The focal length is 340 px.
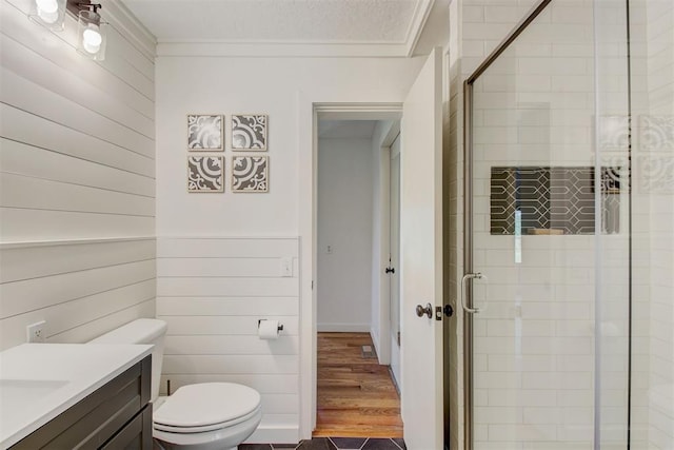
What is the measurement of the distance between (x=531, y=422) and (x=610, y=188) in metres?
0.96

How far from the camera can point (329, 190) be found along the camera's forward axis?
3891 millimetres

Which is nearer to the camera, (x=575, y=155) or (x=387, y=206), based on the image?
(x=575, y=155)

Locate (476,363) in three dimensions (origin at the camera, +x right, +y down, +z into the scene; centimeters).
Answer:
(60, 59, 147)

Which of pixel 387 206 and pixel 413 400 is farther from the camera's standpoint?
pixel 387 206

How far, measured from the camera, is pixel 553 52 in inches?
48.8

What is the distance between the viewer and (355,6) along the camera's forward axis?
5.43ft

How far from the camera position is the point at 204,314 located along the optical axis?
6.54 feet

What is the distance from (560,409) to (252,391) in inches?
51.8

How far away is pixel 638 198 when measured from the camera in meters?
1.10

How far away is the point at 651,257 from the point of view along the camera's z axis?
3.68 feet

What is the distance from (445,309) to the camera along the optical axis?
1548 mm

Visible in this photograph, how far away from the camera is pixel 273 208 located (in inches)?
79.2

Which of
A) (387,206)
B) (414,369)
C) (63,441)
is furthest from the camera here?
(387,206)

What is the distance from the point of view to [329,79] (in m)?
2.00

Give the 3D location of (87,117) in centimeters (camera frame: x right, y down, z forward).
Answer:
(-106, -46, 145)

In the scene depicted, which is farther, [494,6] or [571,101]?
[494,6]

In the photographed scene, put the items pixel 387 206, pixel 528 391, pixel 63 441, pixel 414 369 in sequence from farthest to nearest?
pixel 387 206 > pixel 414 369 > pixel 528 391 > pixel 63 441

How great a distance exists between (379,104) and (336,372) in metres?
2.14

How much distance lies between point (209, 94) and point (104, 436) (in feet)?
5.65

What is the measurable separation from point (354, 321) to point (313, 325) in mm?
1980

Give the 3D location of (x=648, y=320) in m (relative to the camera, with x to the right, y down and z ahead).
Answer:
(1.01, 0.31, 1.11)

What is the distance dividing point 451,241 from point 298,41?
141 cm
